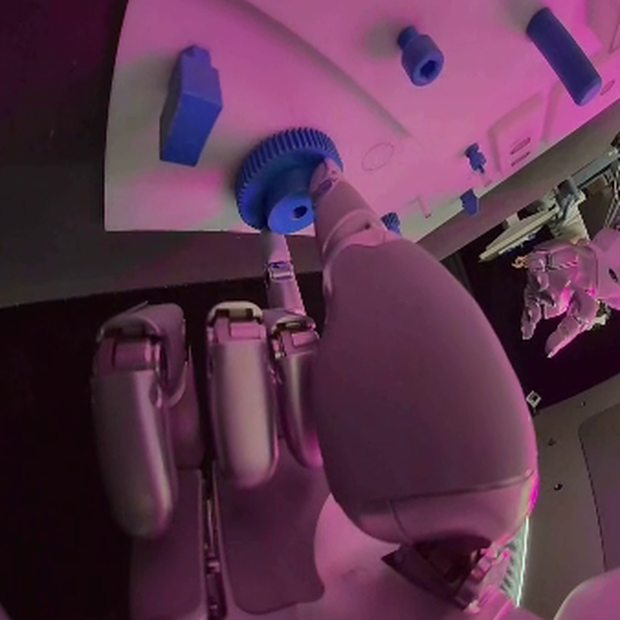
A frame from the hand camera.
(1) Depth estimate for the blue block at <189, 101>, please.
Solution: ~5.1 cm.
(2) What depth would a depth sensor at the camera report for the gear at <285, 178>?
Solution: ~11.0 cm.
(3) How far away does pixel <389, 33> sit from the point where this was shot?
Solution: ~5.9 cm.
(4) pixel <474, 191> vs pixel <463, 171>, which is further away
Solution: Pixel <474, 191>.
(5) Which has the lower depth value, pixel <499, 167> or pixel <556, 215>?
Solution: Pixel <499, 167>.
